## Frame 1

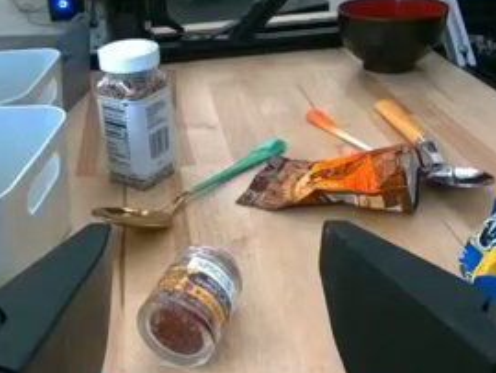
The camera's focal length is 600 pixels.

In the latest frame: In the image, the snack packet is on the right.
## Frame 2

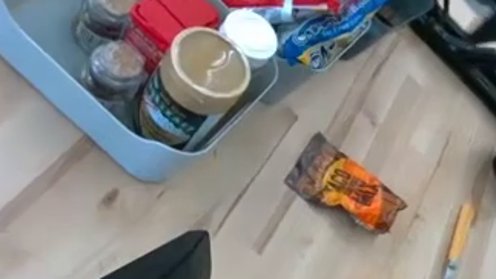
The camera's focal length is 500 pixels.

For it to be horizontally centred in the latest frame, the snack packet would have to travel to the left.
